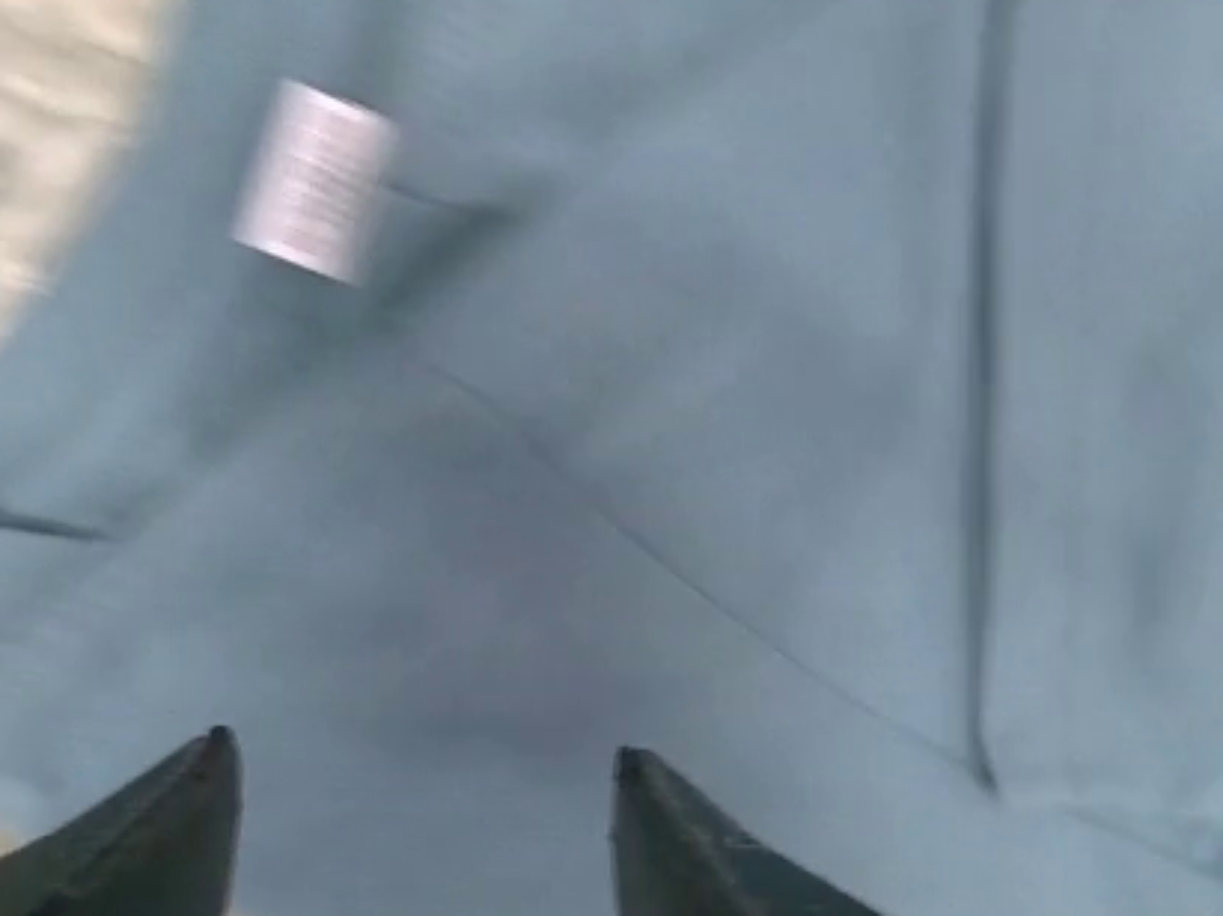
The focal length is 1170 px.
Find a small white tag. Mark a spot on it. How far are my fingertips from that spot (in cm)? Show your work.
Where the fingertips would meet: pixel (422, 767), depth ≈ 14.9 cm
Small white tag: pixel (325, 147), depth ≈ 18.3 cm
Forward = object depth − fingertip depth = 18.3 − 14.9 = 3.4 cm
Right of the fingertips ≈ -1.7 cm
Down from the fingertips ≈ -9.4 cm
Straight-line distance = √(forward² + right² + down²) = √(3.4² + (-1.7)² + (-9.4)²) = 10.1 cm
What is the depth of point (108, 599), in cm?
20.6
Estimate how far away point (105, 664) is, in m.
0.21
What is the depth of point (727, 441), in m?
0.21
